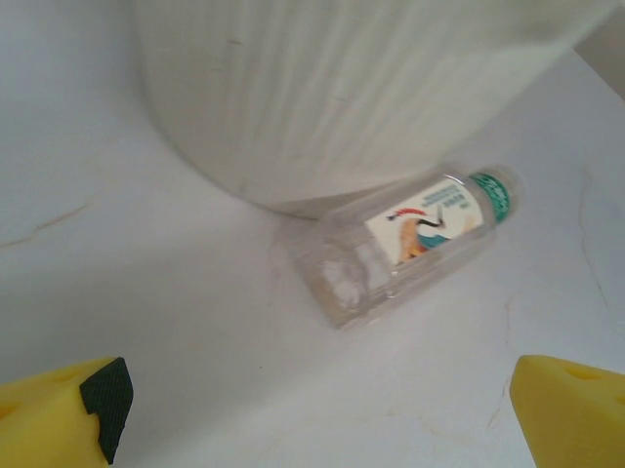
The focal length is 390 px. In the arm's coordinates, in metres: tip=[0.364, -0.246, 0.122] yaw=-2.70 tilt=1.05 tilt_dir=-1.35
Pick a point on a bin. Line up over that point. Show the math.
Bin: pixel (342, 88)
Spot straight below the gripper: (243, 422)
Offset right in the image ≈ 0.008 m
Offset up in the image ≈ 0.104 m
Image right, in the arm's axes = (cos(yaw), sin(yaw)) = (cos(-2.70), sin(-2.70)) = (-0.904, -0.427)
Image up, in the arm's axes = (-sin(yaw), cos(yaw)) = (0.427, -0.904)
Move = offset right × image right + offset up × image up = 0.008 × (-0.904, -0.427) + 0.104 × (0.427, -0.904) = (0.037, -0.097) m
New position = tip + move = (0.364, -0.246) + (0.037, -0.097) = (0.401, -0.343) m
Length of the move = √(0.037² + (-0.097)²) = 0.104 m
Lined up to begin with (within 0.02 m)? 0.104 ≥ 0.02, so no
